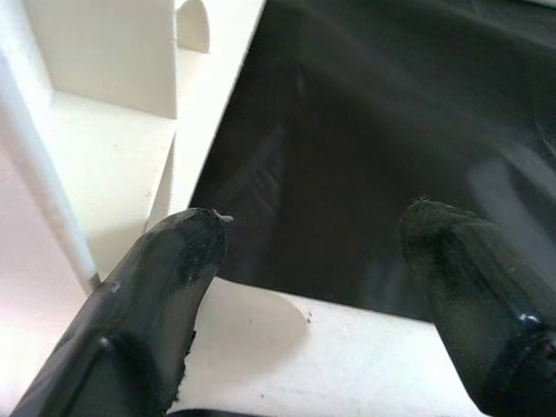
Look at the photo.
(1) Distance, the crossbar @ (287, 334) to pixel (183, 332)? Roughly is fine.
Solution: They're about 3cm apart.
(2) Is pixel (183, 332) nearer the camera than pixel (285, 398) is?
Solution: Yes.
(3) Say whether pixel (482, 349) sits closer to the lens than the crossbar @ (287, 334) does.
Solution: Yes.
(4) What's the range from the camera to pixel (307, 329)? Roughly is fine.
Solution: Depth: 10cm.
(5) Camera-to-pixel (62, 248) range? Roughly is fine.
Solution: The depth is 7cm.
